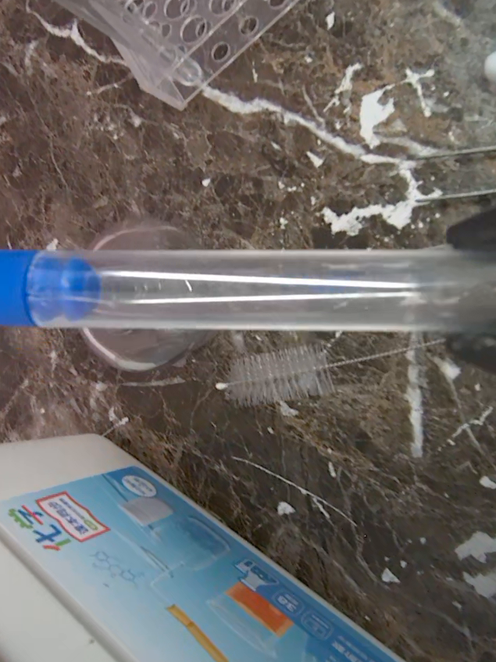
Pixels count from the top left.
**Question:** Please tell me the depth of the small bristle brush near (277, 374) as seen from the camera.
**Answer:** 275 millimeters

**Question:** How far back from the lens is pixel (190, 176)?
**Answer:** 302 millimeters

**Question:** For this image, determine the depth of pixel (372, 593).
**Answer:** 264 millimeters

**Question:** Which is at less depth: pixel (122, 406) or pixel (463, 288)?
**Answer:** pixel (463, 288)

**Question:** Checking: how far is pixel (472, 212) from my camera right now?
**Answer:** 242 millimeters

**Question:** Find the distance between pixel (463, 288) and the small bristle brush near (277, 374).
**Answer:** 187 millimeters

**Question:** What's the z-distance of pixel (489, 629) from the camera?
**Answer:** 245 millimeters

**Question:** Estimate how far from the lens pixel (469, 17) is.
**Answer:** 240 millimeters

